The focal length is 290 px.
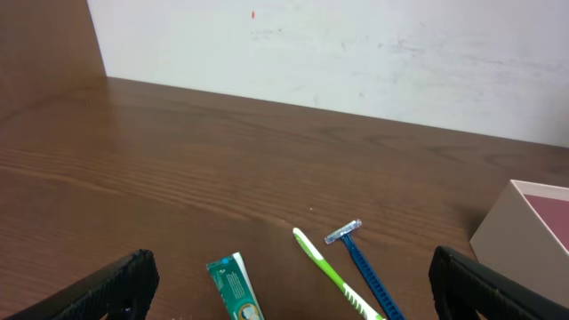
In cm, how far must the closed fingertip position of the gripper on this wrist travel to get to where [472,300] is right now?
5.3

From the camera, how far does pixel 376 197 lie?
386 mm

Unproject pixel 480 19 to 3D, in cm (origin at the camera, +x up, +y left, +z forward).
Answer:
(23.4, -32.1, 47.3)

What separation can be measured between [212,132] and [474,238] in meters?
0.401

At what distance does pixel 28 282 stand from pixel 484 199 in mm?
526

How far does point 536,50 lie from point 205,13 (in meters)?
0.589

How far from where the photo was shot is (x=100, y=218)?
31.6cm

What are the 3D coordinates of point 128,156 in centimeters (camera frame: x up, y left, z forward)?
(0.6, 22.9, 41.6)

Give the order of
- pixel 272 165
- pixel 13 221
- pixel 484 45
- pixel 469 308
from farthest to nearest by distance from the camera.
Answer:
pixel 484 45, pixel 272 165, pixel 13 221, pixel 469 308

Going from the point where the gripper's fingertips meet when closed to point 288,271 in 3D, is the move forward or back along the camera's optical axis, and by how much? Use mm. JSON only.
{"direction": "forward", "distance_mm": 185}

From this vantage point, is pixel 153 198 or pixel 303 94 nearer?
pixel 153 198

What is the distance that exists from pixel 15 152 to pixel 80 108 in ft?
0.504

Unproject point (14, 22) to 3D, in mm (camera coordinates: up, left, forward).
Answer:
(228, 449, 473)

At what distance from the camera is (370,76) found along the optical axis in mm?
556

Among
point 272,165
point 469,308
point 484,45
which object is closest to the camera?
point 469,308

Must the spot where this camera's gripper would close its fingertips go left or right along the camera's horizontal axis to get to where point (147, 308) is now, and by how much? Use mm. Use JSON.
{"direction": "left", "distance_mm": 46}

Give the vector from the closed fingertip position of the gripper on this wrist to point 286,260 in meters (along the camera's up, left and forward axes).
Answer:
(-0.067, -0.001, 0.195)

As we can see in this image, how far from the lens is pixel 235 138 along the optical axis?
0.484 metres

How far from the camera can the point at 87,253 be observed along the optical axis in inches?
10.94

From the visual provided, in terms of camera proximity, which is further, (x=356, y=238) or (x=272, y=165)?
(x=272, y=165)

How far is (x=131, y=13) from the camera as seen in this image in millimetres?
579

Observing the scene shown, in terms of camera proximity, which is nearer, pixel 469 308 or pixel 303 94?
pixel 469 308

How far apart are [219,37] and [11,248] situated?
462 millimetres

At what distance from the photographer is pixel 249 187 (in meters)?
0.382

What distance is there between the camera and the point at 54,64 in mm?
548

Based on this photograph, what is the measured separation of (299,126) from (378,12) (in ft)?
0.784

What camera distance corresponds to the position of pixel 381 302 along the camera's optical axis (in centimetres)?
25.4
